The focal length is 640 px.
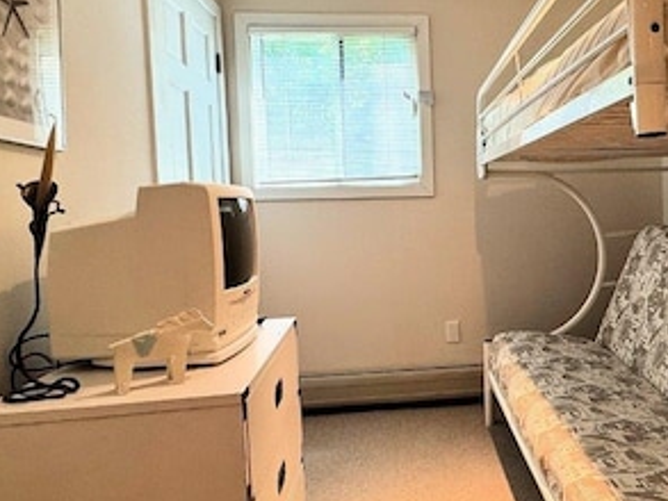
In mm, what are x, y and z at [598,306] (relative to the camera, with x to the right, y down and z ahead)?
(1389, 299, 3139)

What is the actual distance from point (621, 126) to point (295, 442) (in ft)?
4.01

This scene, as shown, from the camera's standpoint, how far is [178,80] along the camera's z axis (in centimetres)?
271

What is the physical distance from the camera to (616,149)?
226 centimetres

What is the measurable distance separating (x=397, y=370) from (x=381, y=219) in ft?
2.54

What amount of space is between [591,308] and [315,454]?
4.81ft

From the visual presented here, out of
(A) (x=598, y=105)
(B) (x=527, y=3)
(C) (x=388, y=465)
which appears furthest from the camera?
(B) (x=527, y=3)

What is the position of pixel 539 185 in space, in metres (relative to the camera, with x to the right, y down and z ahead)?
(1.08, -0.34, 3.18)

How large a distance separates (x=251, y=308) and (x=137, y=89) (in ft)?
3.20

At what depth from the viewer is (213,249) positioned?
149cm

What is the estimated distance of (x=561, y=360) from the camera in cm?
226

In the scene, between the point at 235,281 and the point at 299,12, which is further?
the point at 299,12

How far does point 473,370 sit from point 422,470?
0.89 meters

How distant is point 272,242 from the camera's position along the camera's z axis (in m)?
3.34

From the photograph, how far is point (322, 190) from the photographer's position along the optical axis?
3.29 metres

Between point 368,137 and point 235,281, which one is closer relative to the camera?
point 235,281

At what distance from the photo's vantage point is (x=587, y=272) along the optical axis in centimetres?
319

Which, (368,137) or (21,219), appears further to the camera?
(368,137)

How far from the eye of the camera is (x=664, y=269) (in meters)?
2.21

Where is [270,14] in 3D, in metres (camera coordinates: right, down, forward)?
(-0.28, -1.15, 3.24)

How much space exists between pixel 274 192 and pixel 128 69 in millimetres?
1169

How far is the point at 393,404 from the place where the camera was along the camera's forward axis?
3.31 metres

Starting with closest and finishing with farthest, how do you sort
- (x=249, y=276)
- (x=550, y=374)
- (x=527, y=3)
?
(x=249, y=276) < (x=550, y=374) < (x=527, y=3)
